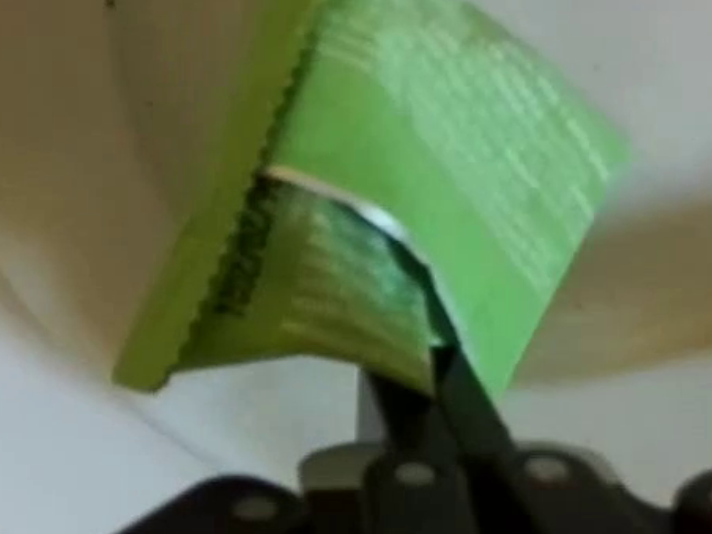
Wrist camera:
- How much farther away does point column 60, row 493 sit than point column 363, row 352? Roughly is fine. Don't use digits.
- Five inches.
- 5 inches: is point column 90, row 285 farther than that from the camera? Return a boolean.
- True
- ok so point column 467, row 470 and point column 10, row 271, which one is further away from the camera in this shot
- Point column 10, row 271.
- Tell me how far into the scene point column 594, row 16 sits, measured from the camera. Roughly is fine. Don't use digits.
- Eight inches.
- Estimate the real-world distance between point column 60, row 493 and point column 594, row 16. Roughly is fine. Don't use digits.
- Six inches.
- Where along the depth axis is point column 635, row 139, counting from the camera? Roughly is fine. Don't use digits.
- Nine inches.
